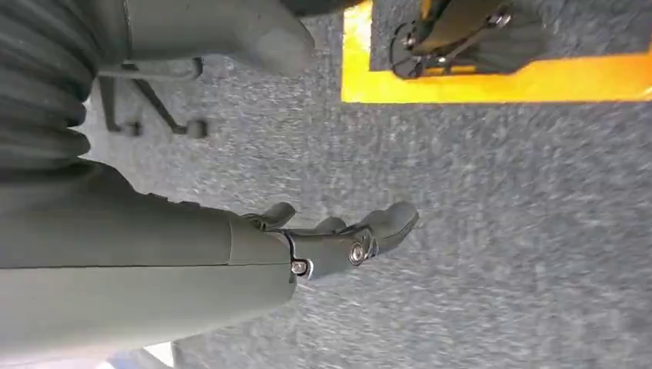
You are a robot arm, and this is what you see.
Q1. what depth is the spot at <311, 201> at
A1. ~807mm

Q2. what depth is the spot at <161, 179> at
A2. ~1140mm

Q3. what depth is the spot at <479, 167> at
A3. ~594mm

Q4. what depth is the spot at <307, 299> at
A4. ~853mm

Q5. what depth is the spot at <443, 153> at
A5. ~625mm

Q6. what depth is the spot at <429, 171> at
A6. ~643mm

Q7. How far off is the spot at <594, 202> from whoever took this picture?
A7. ~512mm

